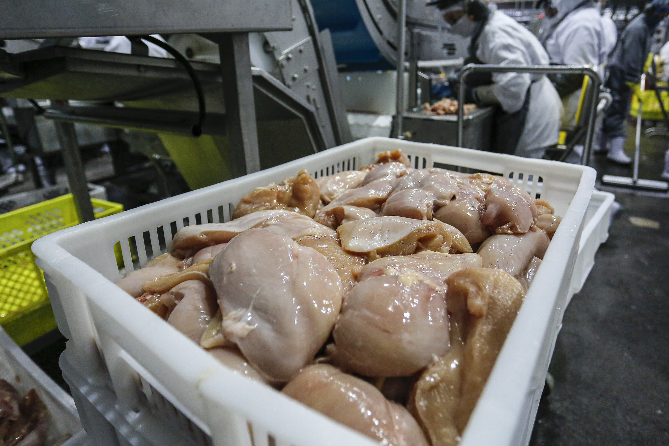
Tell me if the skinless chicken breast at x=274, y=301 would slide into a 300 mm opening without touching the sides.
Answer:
yes
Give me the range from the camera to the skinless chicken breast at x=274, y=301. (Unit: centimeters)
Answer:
About 49.5 cm from the camera.
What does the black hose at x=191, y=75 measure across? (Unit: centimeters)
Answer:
That'd be about 1.3 cm.
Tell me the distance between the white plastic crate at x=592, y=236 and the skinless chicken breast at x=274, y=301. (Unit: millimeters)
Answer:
Best guess: 804 mm.
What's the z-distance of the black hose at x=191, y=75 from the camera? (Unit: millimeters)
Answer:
Estimated at 885 mm.
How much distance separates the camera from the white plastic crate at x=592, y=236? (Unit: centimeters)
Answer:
Roughly 104.3 cm.
